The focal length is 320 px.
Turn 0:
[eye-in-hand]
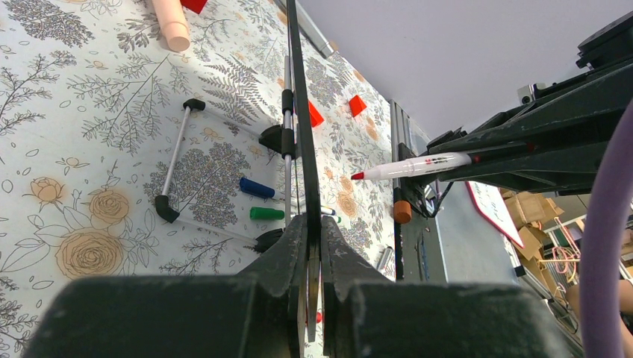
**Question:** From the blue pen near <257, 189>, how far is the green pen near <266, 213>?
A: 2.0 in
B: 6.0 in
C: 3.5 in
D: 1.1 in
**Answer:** D

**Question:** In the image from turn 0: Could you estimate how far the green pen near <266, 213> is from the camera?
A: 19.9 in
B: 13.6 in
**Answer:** B

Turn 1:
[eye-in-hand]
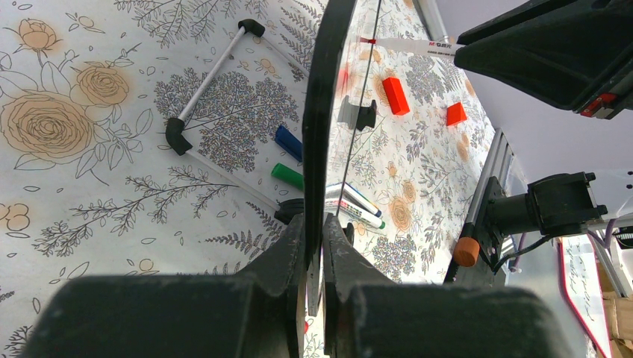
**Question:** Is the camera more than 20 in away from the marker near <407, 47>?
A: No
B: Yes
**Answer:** A

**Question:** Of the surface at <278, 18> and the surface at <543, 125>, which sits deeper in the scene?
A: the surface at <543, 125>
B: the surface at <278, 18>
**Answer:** A

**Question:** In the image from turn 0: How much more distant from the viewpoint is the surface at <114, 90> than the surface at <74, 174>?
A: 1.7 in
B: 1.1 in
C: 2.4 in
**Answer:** C

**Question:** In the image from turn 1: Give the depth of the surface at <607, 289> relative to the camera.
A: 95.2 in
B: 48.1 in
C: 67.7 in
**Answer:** B

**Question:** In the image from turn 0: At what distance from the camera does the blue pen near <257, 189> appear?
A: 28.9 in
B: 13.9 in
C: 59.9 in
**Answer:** B

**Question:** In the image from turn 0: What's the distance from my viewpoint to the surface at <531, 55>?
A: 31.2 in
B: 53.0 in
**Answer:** A

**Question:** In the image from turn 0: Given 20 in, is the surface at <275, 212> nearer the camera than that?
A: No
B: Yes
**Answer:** B

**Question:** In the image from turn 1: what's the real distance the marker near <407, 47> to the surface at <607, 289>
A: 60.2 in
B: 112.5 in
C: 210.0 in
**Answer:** A

